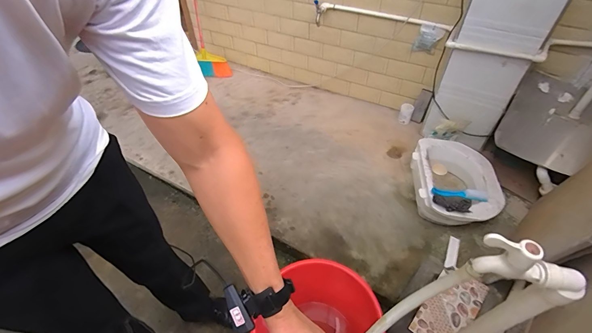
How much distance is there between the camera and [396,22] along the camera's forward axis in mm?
1557

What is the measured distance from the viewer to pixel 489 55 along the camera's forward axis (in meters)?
1.33

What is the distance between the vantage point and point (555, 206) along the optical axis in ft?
4.24

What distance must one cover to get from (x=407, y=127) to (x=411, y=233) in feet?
2.24

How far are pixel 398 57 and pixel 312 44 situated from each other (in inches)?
21.21

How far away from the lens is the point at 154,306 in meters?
1.22

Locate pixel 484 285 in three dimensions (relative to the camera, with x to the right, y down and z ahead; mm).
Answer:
(705, 445, 1138)

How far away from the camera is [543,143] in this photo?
53.52 inches

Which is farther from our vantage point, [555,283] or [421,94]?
[421,94]

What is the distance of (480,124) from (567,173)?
1.436ft

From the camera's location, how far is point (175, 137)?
0.35 meters

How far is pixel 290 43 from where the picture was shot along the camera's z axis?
1995 millimetres

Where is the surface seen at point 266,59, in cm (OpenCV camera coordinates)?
(-21.0, -75.4, 214.3)

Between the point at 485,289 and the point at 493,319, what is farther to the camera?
the point at 485,289

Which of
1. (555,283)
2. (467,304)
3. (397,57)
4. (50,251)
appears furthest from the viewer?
(397,57)

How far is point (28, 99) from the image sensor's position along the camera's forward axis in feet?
0.84

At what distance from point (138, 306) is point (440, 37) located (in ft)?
5.94

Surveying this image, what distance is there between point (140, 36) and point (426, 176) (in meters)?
1.32

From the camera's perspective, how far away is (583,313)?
758 millimetres

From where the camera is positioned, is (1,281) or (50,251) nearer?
(1,281)

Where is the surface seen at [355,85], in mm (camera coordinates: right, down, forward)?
(376, -515, 1930)

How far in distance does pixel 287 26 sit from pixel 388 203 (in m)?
1.26

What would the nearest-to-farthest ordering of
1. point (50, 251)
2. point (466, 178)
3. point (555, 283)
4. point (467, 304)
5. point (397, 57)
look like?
1. point (555, 283)
2. point (50, 251)
3. point (467, 304)
4. point (466, 178)
5. point (397, 57)
